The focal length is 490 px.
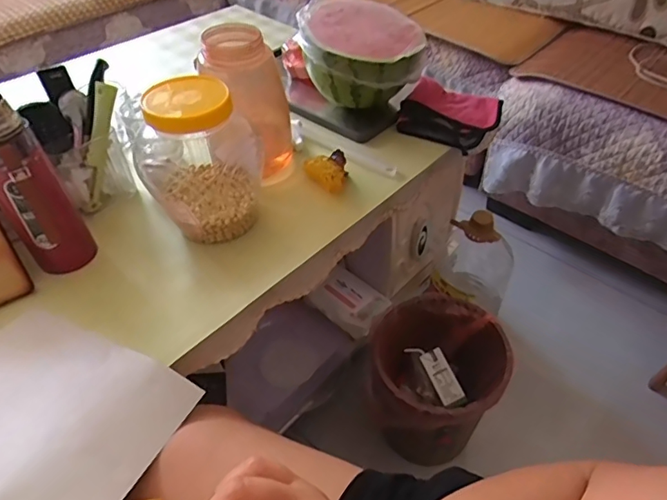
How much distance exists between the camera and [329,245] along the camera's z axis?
0.682 m

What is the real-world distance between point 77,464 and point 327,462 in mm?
233

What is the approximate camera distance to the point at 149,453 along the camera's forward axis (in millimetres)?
481

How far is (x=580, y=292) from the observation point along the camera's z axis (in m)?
1.194

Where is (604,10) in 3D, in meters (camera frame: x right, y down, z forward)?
(0.667, -0.590, 1.149)

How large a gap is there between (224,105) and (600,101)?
0.803 meters

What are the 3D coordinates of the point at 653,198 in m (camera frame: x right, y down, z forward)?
(0.687, -0.112, 0.994)

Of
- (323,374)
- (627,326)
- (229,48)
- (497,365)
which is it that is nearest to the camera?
(229,48)

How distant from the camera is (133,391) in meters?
0.507

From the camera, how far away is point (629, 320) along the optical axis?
1.147m

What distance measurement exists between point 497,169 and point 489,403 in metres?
0.661

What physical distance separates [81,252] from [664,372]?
43.73 inches

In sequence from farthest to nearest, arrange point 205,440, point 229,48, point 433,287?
point 433,287, point 229,48, point 205,440

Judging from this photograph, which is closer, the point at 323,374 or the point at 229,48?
the point at 229,48

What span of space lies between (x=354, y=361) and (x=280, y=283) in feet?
1.115

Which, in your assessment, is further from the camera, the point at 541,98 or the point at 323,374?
the point at 541,98

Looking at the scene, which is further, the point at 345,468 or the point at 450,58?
the point at 450,58

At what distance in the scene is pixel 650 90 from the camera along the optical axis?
1041 millimetres

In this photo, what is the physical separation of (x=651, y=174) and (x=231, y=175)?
33.51 inches

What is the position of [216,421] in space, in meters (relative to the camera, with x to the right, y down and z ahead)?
(-0.120, 0.179, 0.517)

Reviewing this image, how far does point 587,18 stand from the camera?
121.2 cm

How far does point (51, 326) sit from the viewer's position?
0.579m

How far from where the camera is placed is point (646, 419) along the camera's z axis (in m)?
0.993
